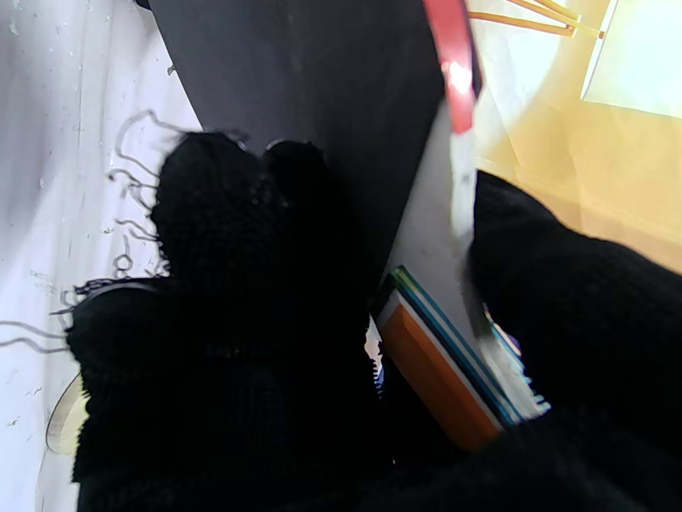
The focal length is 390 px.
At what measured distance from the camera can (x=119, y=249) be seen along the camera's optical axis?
301mm

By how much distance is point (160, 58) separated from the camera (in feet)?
0.868

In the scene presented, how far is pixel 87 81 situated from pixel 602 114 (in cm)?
65.4

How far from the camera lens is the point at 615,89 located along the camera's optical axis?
0.581 meters

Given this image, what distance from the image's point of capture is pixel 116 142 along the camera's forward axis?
0.832ft

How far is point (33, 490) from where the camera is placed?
30.8 cm

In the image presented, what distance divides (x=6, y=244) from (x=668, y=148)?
2.488ft

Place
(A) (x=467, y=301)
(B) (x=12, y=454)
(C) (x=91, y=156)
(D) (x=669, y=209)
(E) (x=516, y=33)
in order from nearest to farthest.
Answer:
(A) (x=467, y=301), (C) (x=91, y=156), (B) (x=12, y=454), (D) (x=669, y=209), (E) (x=516, y=33)

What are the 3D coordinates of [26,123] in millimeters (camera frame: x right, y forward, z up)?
(-155, 188, 65)

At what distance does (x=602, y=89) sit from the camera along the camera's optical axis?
0.583 m

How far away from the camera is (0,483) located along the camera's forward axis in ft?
0.874

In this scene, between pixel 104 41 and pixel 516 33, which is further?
pixel 516 33

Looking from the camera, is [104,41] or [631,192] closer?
[104,41]

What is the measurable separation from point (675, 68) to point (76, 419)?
860mm

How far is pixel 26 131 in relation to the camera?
0.622 ft

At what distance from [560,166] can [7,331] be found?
0.651m

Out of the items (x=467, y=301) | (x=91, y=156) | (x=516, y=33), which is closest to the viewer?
(x=467, y=301)

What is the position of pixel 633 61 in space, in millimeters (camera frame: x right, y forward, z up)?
(441, 582, 293)

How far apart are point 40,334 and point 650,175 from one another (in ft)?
2.408

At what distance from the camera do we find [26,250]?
217 millimetres

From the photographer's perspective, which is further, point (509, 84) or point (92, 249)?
point (509, 84)

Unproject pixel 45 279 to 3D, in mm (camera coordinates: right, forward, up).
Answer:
(-184, 238, -15)

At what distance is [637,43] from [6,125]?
0.775m
